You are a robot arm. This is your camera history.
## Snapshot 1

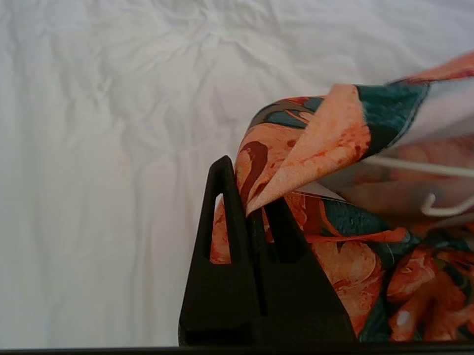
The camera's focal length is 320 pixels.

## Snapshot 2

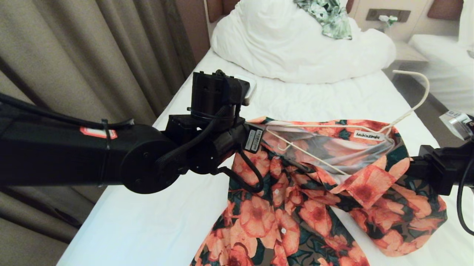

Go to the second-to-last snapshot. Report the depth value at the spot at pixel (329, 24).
43.1 cm

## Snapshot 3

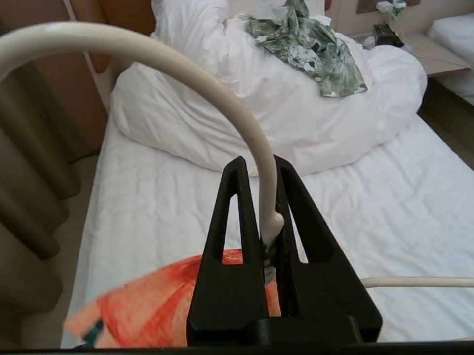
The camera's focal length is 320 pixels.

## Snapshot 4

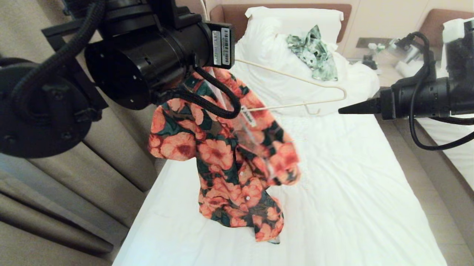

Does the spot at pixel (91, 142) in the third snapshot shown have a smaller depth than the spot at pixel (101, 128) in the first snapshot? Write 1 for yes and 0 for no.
0

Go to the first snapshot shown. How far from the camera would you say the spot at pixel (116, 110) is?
41.1 cm

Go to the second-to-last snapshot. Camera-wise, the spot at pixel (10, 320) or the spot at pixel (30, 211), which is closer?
The spot at pixel (10, 320)

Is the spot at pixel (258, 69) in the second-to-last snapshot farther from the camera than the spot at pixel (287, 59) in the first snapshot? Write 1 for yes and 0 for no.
1

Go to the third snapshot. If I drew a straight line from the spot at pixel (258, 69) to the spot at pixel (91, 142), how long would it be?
151.2 cm

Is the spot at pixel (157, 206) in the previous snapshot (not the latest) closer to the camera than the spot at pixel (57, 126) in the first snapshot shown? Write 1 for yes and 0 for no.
0

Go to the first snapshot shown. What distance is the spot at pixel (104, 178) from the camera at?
37.8 cm

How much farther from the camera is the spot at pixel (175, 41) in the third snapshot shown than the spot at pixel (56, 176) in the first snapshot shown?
56.4 cm

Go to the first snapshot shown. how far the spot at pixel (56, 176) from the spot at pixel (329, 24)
40.0 cm

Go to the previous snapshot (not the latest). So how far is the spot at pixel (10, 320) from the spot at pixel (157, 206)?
84.5 cm

